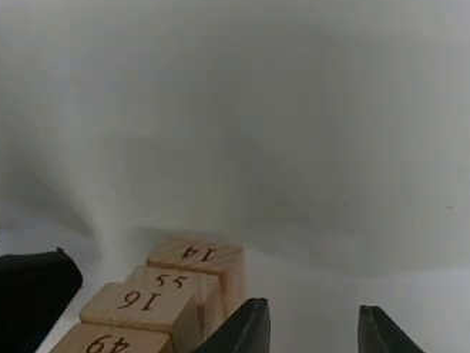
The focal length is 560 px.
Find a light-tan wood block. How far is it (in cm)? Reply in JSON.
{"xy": [221, 261], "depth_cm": 15.9}
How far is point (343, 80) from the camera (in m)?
0.14
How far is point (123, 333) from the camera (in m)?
0.13
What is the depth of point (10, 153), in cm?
16.5
